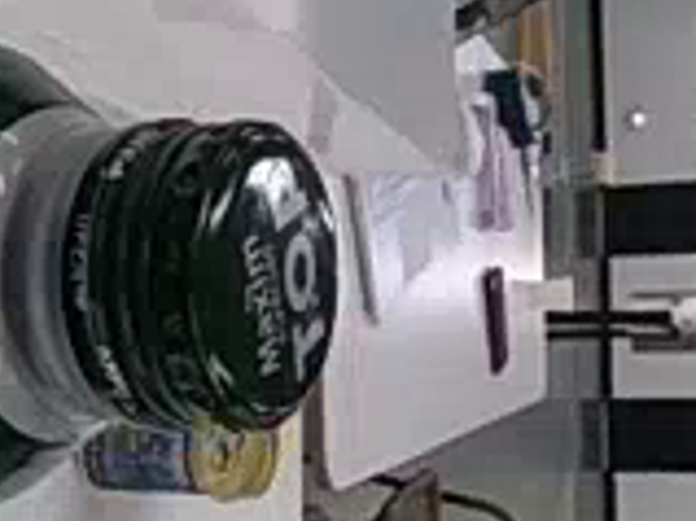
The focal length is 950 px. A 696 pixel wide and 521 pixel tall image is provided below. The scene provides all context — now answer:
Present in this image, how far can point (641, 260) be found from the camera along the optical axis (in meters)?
7.401

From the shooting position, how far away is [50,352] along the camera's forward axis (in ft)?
0.349

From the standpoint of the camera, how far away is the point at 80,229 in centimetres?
10.5

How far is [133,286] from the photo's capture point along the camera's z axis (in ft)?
0.334

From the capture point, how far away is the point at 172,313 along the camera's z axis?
0.100m

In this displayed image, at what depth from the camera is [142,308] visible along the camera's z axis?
101 millimetres
